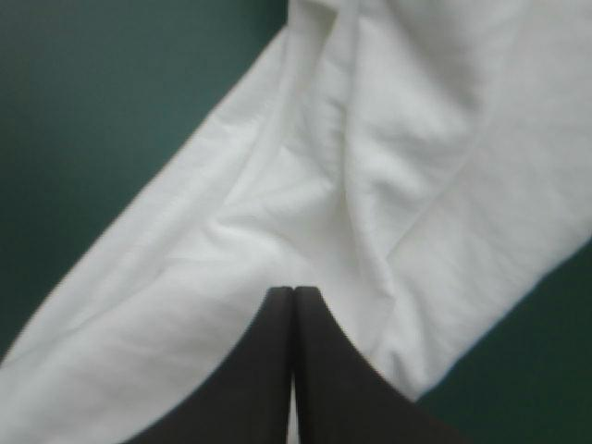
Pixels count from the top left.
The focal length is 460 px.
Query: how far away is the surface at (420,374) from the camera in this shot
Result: about 16.5 cm
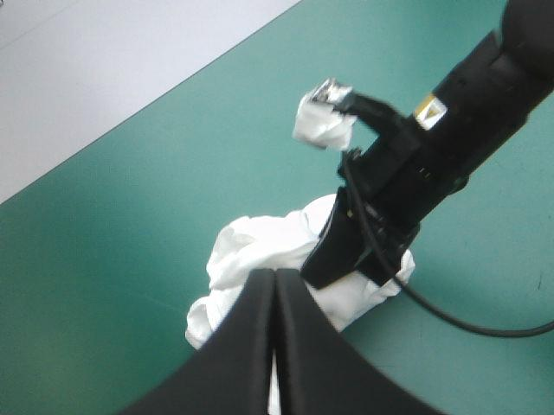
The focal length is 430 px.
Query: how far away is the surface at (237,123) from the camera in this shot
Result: about 58.9 cm
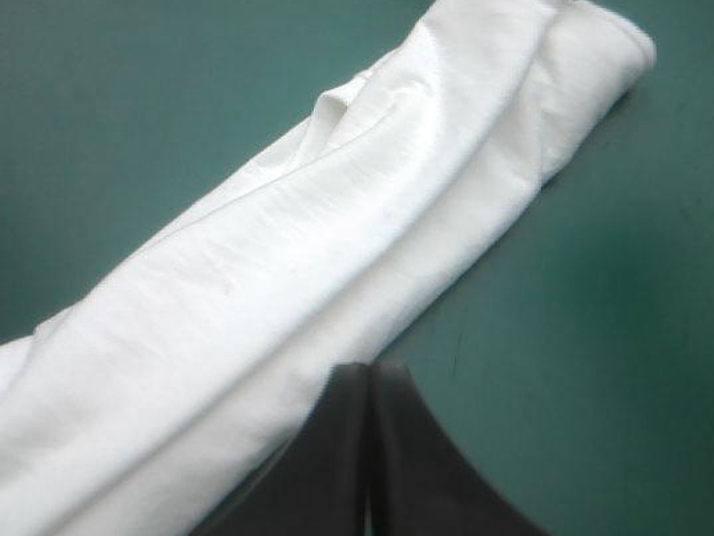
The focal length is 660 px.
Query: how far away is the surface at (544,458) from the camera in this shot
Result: about 28.8 cm
